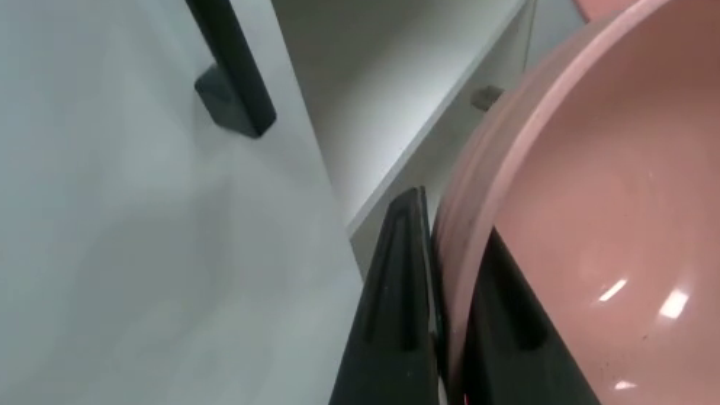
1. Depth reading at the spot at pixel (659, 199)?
~13.8 centimetres
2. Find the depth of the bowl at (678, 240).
~14.0 centimetres
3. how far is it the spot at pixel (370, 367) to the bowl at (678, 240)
~12.1 centimetres
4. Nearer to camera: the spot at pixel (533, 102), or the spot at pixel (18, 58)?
The spot at pixel (533, 102)
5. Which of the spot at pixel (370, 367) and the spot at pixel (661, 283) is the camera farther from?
The spot at pixel (661, 283)
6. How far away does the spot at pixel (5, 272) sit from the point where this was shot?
~11.9 centimetres
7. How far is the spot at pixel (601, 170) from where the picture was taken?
~13.4 centimetres
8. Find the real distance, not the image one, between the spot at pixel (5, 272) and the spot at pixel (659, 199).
~17.9 centimetres
